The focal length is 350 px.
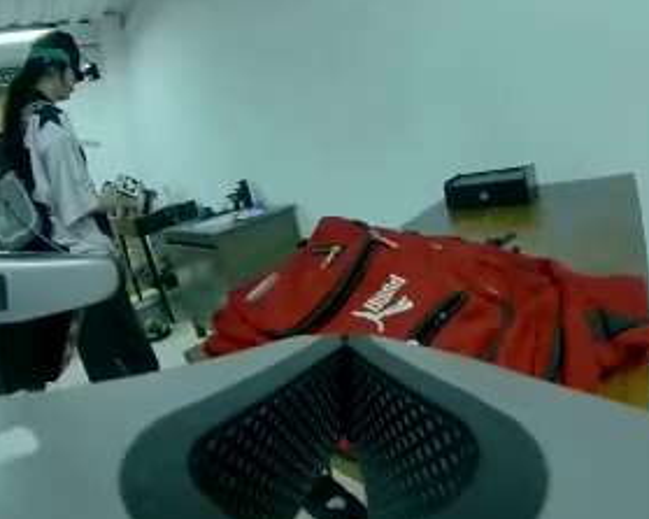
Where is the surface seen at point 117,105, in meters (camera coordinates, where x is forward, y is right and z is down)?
(3.231, -2.252, -1.525)

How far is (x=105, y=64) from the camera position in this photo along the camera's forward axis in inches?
119.14

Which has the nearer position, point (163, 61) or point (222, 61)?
point (222, 61)

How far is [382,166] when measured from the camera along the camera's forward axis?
130.9cm

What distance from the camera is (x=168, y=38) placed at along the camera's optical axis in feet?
7.22

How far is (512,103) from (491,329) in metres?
0.82

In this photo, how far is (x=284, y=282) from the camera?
0.50m

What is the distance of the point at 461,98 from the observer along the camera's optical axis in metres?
0.98

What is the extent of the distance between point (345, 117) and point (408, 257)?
3.484ft

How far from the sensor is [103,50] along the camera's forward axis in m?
2.97

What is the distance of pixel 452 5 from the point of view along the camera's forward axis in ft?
2.80

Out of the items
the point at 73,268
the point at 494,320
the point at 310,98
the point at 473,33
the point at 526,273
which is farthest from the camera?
the point at 310,98

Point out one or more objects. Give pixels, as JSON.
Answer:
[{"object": "person", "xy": [59, 178]}]

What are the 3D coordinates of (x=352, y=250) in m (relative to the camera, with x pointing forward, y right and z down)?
(0.476, 0.037, -0.012)

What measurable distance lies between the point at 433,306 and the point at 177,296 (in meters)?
2.30

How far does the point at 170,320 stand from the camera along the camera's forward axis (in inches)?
100.82

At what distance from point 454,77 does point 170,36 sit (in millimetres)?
2252

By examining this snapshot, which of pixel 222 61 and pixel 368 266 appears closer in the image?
pixel 368 266
